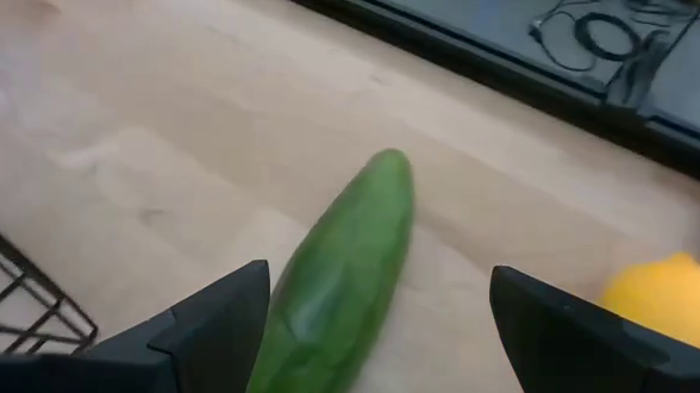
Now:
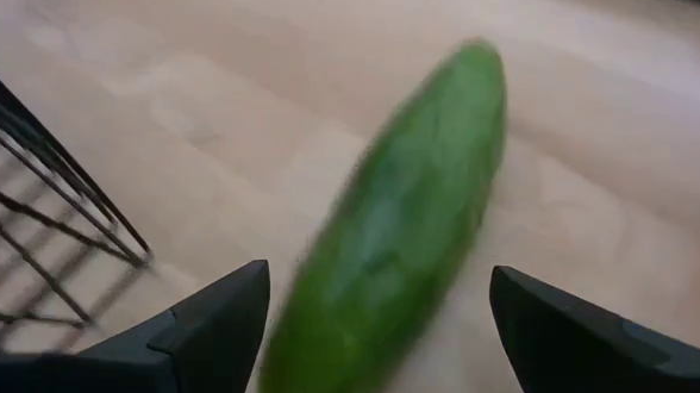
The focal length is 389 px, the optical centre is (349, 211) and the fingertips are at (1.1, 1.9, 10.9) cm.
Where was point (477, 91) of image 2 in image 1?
[389, 198]
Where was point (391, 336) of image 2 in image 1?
out of view
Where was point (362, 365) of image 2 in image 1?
out of view
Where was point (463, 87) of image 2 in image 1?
[378, 195]
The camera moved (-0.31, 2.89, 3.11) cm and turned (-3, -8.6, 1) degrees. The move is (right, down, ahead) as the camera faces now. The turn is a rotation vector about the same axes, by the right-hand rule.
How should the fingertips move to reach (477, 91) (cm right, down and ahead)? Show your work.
Match in image 1: (389, 198)
Lens distortion: small
Without the rotation = (389, 198) rotated by (3, 8.6, -1) degrees = (449, 176)
Shift in y = 176 − 91 = 85 px
Pixels from centre = 176 − 211 = -35 px
Depth = (focal length × move down − pixels from centre × move ahead) / shift = (389 × 2.89 − (-35) × 3.11) / 85 = (1124.21 − (-108.85)) / 85 = 1233.06 / 85 = 14.5 cm
Right of the camera = (x − centre x) × depth / focal length = (477 − 349) × 14.5 / 389 = 4.8 cm
Down from the camera = (y − centre y) × depth / focal length = (91 − 211) × 14.5 / 389 = -4.5 cm
From the fingertips = (right, down, depth) − fingertips = (4.8, -4.5, 14.5) − (1.1, 1.9, 10.9) = (3.7, -6.4, 3.6) cm
Would closing now pinch that exact spot? no
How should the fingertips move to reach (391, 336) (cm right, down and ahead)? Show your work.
Match in image 1: out of view, so can't triangulate
Depth by eye ≈ 11.4 cm
Right of the camera = (x − centre x) × depth / focal length = (391 − 349) × 11.4 / 389 = 1.2 cm
Down from the camera = (y − centre y) × depth / focal length = (336 − 211) × 11.4 / 389 = 3.7 cm
From the fingertips = (right, down, depth) − fingertips = (1.2, 3.7, 11.4) − (1.1, 1.9, 10.9) = (0.1, 1.8, 0.5) cm
Would closing now pinch that exact spot? no
